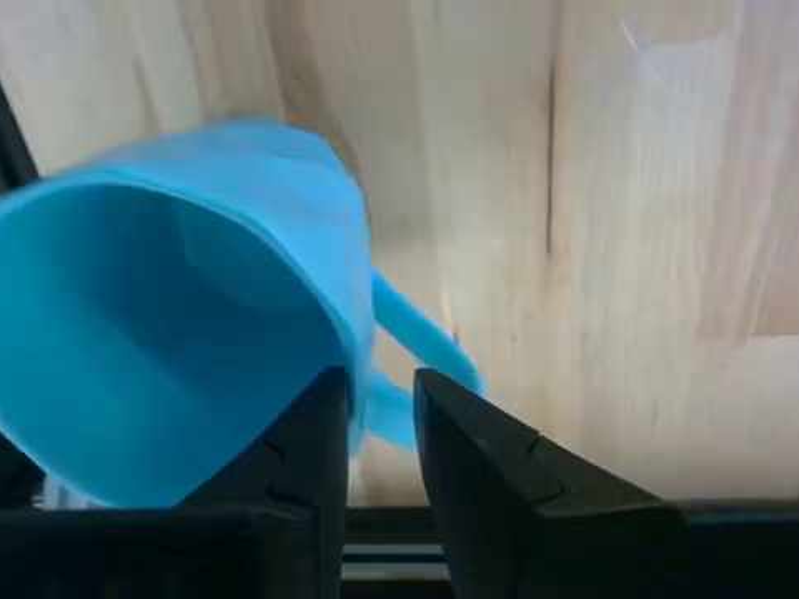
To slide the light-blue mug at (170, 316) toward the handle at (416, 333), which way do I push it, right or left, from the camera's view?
right
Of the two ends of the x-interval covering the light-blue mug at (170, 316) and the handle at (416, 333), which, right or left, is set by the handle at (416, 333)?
right
